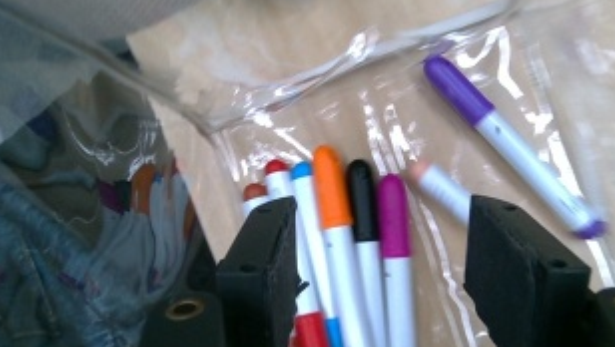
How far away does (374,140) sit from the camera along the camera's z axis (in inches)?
10.19

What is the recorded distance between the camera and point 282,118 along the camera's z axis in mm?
270

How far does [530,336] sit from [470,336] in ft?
0.602

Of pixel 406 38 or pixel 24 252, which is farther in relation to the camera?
pixel 24 252

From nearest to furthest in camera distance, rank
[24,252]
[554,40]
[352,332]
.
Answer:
[352,332]
[554,40]
[24,252]

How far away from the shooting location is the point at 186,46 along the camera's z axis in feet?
0.940

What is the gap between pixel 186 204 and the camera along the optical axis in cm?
28.1

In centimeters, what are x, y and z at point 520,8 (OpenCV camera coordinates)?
(12.9, -10.0, 25.6)

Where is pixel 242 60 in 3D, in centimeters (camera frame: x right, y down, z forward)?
(-3.9, -7.0, 27.9)

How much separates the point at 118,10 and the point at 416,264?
194 millimetres

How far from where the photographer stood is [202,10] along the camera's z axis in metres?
0.289

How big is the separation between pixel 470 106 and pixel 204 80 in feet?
0.530

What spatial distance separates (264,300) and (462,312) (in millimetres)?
197

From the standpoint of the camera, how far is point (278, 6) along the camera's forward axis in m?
0.282

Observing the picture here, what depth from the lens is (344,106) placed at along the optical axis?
0.265m

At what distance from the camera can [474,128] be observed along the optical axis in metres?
0.250

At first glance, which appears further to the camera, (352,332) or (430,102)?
(430,102)

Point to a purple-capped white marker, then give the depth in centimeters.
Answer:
(512, 148), 23.4 centimeters
